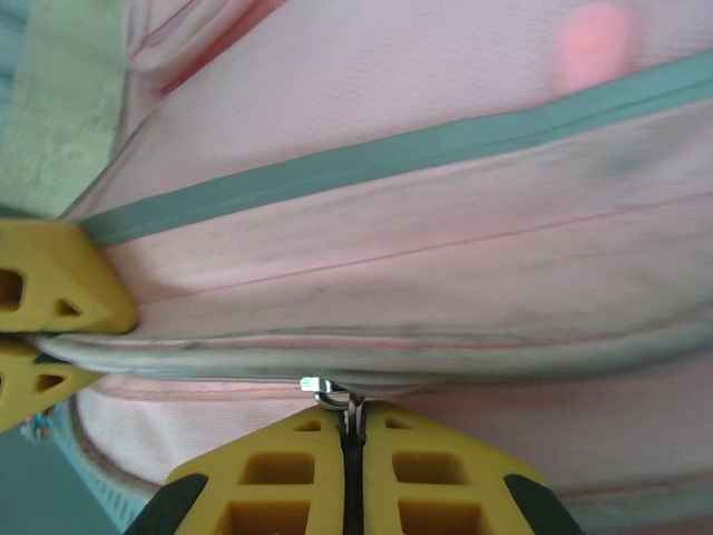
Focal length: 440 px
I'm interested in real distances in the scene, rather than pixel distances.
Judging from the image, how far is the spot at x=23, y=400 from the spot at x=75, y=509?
37.9 centimeters
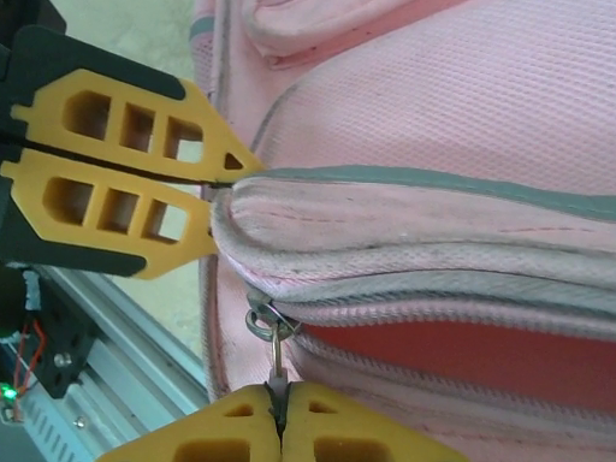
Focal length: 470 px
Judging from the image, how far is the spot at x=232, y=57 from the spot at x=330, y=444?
16.5 centimeters
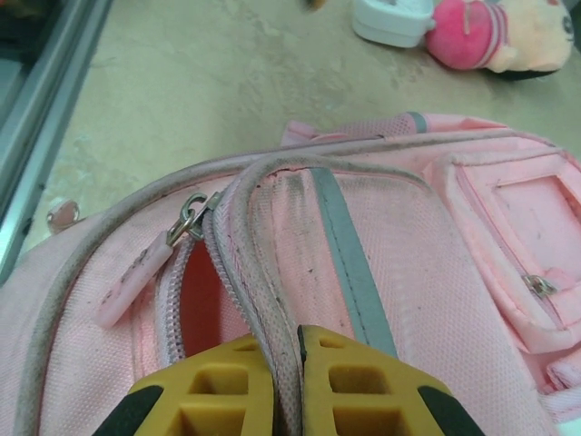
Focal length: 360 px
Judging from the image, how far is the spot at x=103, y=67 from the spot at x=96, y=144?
8.5 centimeters
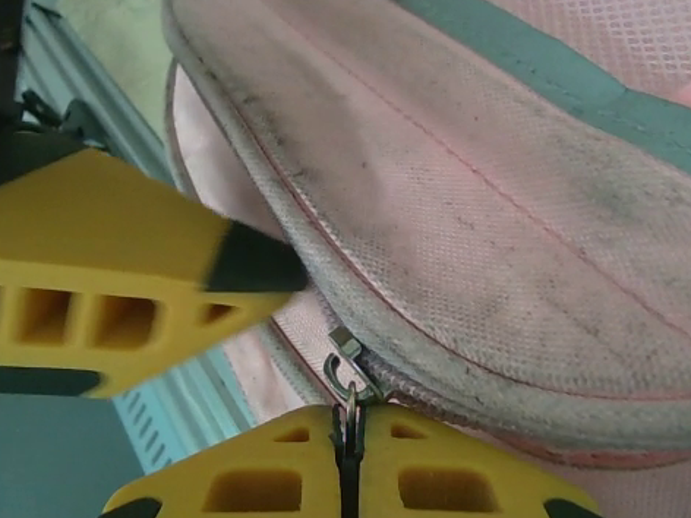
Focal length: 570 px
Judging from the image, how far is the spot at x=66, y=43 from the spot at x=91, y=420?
37.6 centimeters
